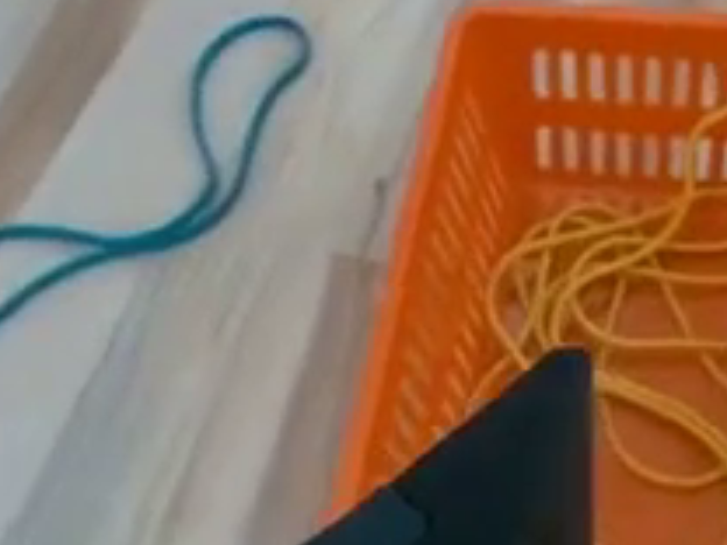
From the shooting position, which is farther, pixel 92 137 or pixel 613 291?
pixel 92 137

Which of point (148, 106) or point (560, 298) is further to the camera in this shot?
point (148, 106)

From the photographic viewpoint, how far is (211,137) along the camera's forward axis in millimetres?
343

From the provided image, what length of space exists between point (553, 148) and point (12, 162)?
15.8cm

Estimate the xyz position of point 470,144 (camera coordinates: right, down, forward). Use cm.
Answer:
(2.6, -3.1, 27.5)

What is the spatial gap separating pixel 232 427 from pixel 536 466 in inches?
8.62

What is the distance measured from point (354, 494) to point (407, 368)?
0.032 m

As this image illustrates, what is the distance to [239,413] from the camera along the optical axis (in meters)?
0.294

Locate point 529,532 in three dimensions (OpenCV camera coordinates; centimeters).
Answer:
(1.0, 1.6, 7.0)

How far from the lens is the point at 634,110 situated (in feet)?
0.917

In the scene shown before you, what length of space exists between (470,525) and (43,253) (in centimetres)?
27.8

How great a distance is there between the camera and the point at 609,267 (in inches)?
11.04

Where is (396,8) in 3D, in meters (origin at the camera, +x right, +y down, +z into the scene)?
(0.011, -0.083, 0.358)

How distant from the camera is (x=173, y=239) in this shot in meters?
0.325

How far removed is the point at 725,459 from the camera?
25.3 cm

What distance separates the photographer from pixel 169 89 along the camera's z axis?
35.7cm

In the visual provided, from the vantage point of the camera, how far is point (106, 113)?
35.6 cm

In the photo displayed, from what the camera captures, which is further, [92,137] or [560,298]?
[92,137]

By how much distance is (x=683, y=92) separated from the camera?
10.76 inches

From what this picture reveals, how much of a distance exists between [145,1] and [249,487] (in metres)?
0.173

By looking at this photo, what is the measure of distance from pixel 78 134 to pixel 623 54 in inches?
6.60
